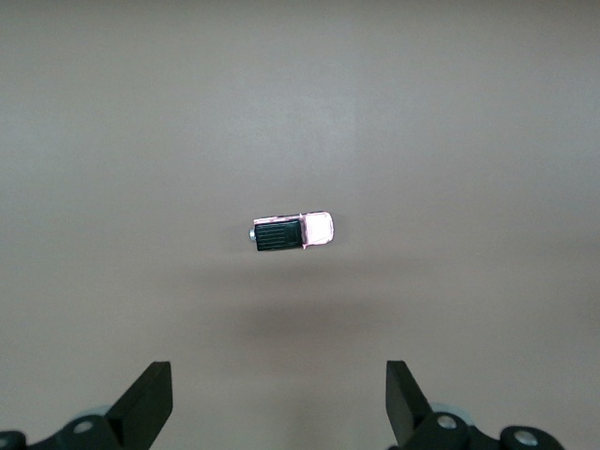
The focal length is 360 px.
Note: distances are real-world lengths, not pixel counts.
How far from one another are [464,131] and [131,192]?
1.793 feet

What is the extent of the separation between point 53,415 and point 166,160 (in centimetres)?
50.1

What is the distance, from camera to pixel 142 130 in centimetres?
57.9

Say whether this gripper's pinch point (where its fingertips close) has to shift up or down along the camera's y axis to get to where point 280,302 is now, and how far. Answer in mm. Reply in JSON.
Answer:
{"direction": "down", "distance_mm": 62}

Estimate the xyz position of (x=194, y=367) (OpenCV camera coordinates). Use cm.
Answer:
(-18.9, 24.2, 63.1)

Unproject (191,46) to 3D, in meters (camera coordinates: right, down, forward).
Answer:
(-0.173, -0.285, 0.562)

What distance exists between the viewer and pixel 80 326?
0.623m

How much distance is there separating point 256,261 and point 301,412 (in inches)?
11.20

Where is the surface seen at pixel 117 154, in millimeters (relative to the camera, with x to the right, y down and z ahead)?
(-300, -121, 585)

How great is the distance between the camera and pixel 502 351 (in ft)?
2.041

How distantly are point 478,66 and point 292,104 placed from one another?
0.976ft

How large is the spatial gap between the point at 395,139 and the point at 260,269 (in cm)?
30.5

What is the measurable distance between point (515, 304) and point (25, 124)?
85.9 cm

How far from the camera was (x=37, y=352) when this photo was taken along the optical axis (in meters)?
0.629

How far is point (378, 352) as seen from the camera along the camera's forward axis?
0.625 metres

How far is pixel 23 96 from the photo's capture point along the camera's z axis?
0.573 m

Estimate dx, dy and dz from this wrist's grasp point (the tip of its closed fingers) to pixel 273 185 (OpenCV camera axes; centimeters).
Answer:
(-3.8, -13.3, 42.6)

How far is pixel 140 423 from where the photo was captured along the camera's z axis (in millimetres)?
123

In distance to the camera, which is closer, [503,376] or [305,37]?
[305,37]

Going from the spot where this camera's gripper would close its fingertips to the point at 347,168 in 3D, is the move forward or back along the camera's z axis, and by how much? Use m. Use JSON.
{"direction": "forward", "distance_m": 0.421}

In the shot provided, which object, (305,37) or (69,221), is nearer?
(305,37)

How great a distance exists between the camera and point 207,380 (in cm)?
63.4

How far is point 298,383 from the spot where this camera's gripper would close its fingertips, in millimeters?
514

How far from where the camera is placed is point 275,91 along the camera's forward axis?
570mm

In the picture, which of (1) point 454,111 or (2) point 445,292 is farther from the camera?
(2) point 445,292
